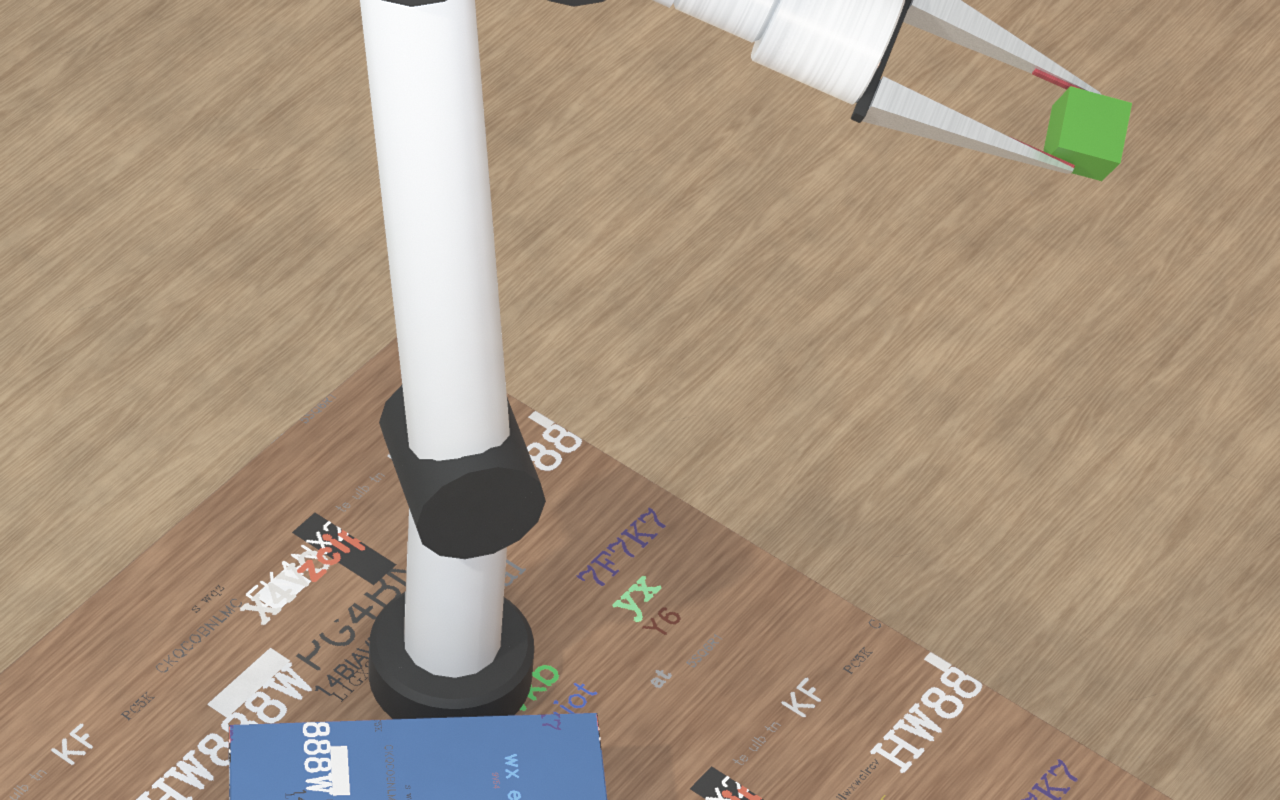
Query: Determine whether the spot at pixel (1151, 80) is positioned farther from the camera than the spot at pixel (834, 56). True or false?
Result: True
Query: Depth reading at the spot at pixel (498, 268)?
Result: 11.2 ft
Query: Does the camera see the spot at pixel (470, 291) at a greater distance than the spot at pixel (748, 337)? True or false?
Result: False
Query: Q: distance between the block at (1088, 132) and the spot at pixel (498, 268)?
Result: 4.6 ft
Query: How far is the block at (1088, 132) from where the picture was taken?
Result: 6.8 ft
Query: What's the spatial distance between the spot at pixel (123, 760) and the spot at pixel (394, 797)?
Result: 0.6 ft
Query: Could you estimate how far the spot at pixel (394, 797) is from the camera?
Result: 6.9 ft
